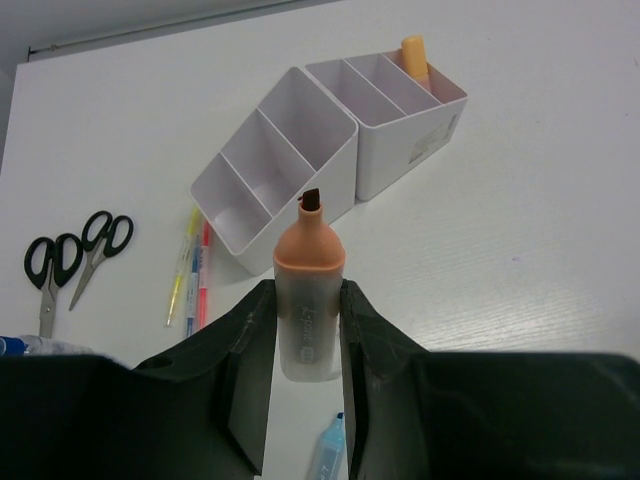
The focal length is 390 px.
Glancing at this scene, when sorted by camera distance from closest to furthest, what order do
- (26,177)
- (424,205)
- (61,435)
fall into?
(61,435) < (424,205) < (26,177)

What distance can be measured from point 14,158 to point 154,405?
0.599 m

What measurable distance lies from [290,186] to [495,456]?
42.3cm

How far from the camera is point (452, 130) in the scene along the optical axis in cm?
43.8

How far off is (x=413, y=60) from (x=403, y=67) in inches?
0.71

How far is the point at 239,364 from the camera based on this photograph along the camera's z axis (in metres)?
0.080

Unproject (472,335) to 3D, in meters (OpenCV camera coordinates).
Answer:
(0.145, 0.088, 0.377)

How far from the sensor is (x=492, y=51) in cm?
51.0

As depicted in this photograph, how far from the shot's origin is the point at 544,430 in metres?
0.030

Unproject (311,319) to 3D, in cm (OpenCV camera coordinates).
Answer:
(-0.4, 2.7, 14.2)

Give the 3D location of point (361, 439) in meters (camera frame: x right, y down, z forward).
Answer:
(0.006, 0.031, 0.063)

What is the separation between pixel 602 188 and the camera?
0.426 m

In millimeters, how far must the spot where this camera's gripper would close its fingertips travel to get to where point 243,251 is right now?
208

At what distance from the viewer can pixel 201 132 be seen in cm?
49.1

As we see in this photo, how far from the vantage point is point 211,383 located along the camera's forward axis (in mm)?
62

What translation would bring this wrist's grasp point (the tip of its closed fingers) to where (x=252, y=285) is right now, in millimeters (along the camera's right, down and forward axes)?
(-68, 26, 262)

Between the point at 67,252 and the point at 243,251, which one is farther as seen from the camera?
the point at 67,252

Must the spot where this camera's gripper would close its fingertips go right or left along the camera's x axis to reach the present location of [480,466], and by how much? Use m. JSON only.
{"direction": "right", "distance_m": 0.018}

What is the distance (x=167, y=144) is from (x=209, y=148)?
56 millimetres

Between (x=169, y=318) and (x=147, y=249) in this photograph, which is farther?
(x=147, y=249)

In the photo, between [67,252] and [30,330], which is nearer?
[30,330]

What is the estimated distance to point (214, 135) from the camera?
489mm

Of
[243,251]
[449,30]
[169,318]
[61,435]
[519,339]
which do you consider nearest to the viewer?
[61,435]

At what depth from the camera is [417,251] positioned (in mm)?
413

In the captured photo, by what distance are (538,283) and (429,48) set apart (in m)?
0.336

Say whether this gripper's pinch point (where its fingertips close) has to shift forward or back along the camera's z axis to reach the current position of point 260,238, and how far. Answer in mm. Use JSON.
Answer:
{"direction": "forward", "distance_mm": 198}

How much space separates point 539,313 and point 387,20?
43.4 cm
